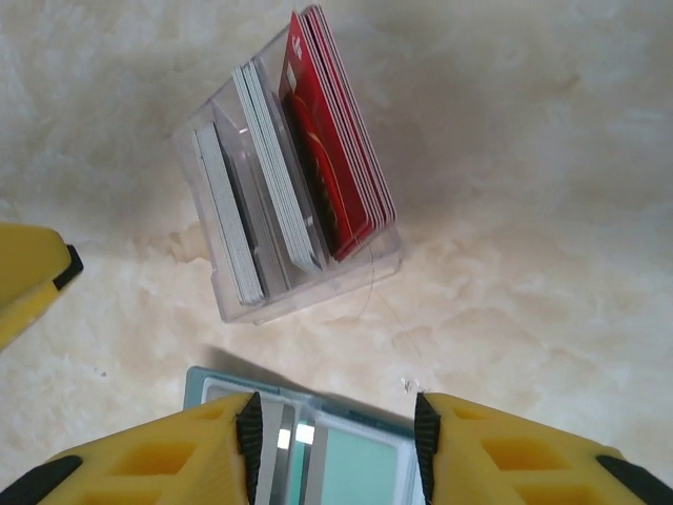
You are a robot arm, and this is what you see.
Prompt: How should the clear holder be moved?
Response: Keep it upright and grip it gently.

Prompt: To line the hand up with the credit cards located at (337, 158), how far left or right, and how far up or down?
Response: left 0.000 m, up 0.040 m

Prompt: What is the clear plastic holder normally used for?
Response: It is normally used to hold and display cards so they stay upright and organized.

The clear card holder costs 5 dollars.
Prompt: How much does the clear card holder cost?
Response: 5 dollars

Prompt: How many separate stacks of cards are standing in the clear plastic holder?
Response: There are three stacks of cards in the holder.

